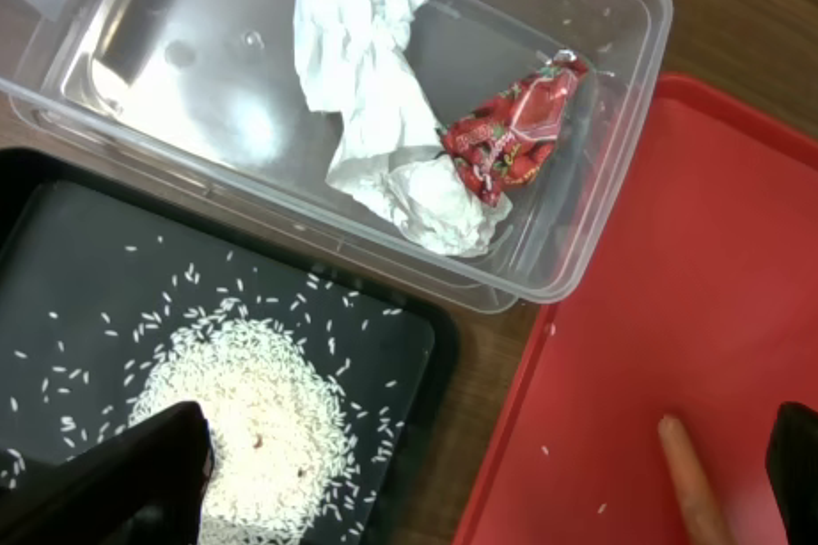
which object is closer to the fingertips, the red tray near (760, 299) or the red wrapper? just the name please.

the red wrapper

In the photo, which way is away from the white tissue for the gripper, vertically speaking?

down

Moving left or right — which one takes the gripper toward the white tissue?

left

